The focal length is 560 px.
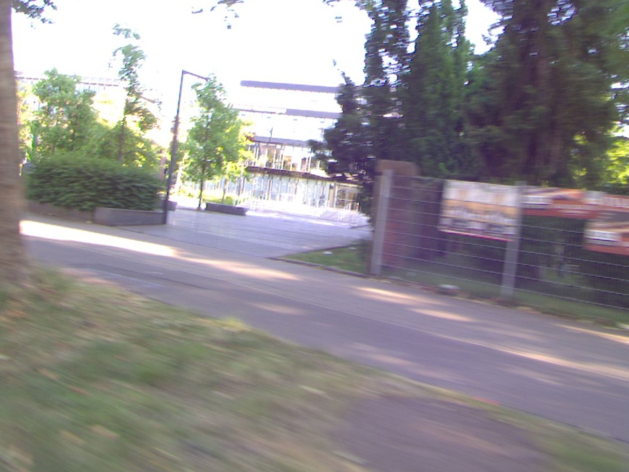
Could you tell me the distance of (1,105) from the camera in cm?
484

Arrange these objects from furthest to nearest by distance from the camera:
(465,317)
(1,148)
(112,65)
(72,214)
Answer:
(112,65) > (72,214) > (465,317) > (1,148)

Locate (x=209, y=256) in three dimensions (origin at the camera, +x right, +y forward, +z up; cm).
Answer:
(-206, 1138, -38)

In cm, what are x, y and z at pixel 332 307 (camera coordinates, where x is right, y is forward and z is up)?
(25, 741, -89)

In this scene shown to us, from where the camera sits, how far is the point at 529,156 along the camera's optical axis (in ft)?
46.3

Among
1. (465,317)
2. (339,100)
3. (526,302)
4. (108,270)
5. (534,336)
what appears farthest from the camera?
(339,100)

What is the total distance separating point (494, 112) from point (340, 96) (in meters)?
5.86

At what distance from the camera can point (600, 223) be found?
323 inches

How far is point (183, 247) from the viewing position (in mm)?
12546

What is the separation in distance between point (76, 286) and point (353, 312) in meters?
3.22

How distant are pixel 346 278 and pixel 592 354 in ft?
15.9

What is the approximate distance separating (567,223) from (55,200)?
13.3 meters

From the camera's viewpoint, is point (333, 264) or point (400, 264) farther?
point (333, 264)

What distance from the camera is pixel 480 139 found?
13195mm

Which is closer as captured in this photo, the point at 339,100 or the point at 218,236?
the point at 218,236

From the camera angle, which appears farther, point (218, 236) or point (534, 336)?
point (218, 236)

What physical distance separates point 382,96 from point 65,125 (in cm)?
2199

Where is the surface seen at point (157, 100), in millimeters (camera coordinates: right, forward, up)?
(-7105, 26301, 5968)

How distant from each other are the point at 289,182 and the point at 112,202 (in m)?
56.1

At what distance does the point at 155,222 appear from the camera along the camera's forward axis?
55.3 feet

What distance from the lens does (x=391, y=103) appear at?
16271 mm

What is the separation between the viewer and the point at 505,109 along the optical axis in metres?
13.5

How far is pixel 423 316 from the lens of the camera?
24.5 feet
